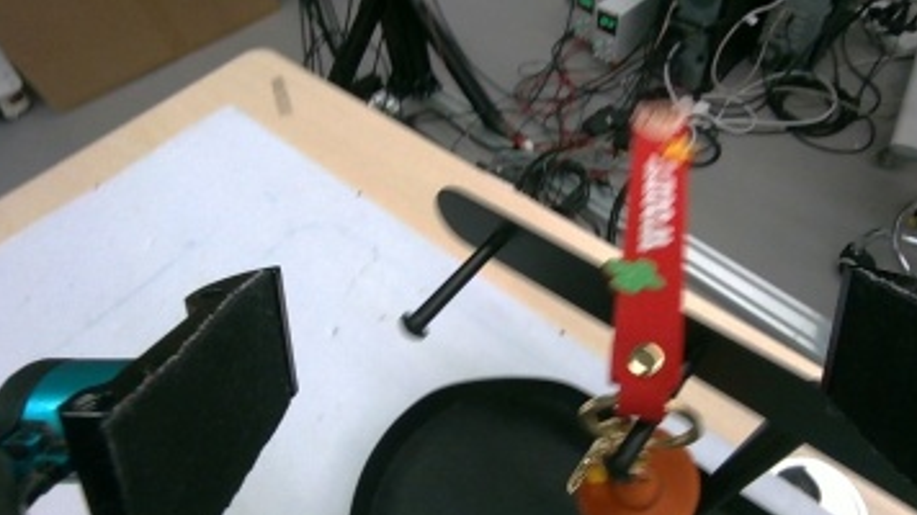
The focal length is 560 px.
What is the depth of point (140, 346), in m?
0.374
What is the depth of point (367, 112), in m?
0.516
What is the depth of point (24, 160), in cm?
146.0
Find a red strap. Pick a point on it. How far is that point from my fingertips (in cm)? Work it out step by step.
Where the fingertips would meet: at (540, 297), depth ≈ 11.2 cm
Red strap: at (647, 271), depth ≈ 14.2 cm
Ahead = object depth - fingertip depth = 14.2 - 11.2 = 3.0 cm
Right of the fingertips ≈ 2.9 cm
Down from the fingertips ≈ -0.5 cm
Total distance = sqrt(ahead^2 + right^2 + down^2) = sqrt(3.0^2 + 2.9^2 + (-0.5)^2) = 4.2 cm
